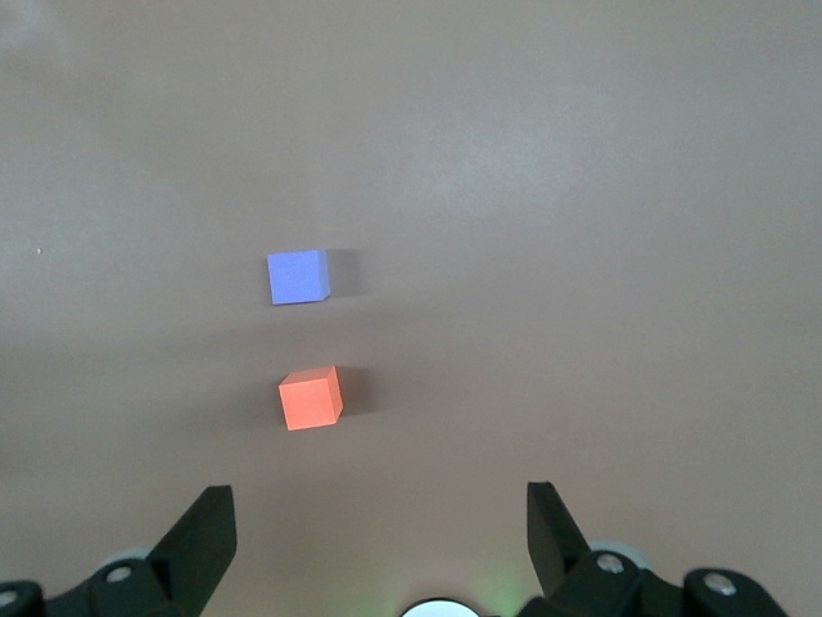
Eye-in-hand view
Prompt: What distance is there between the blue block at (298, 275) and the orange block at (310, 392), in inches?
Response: roughly 5.7 in

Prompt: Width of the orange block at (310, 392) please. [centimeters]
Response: roughly 7.1 cm

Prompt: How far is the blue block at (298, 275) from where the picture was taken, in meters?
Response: roughly 0.592 m

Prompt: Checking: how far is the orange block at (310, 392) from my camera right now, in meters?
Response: roughly 0.616 m

